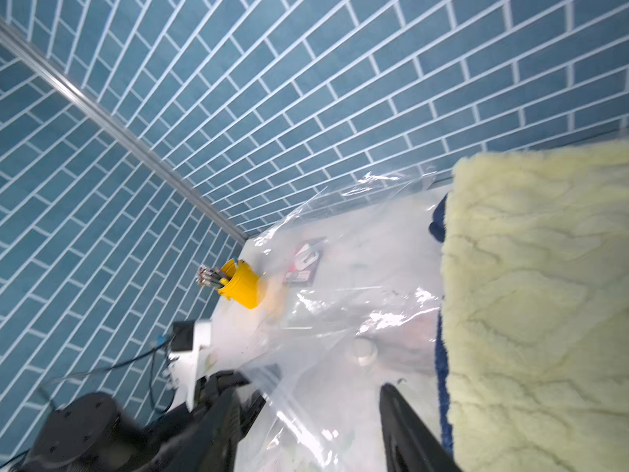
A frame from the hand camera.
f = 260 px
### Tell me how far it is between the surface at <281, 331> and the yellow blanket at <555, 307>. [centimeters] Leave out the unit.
51.7

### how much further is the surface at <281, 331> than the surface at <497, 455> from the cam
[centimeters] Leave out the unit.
43.5

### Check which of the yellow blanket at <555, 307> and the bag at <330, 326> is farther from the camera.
bag

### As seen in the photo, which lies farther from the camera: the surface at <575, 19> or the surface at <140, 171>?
surface at <140, 171>

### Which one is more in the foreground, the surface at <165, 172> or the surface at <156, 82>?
surface at <156, 82>

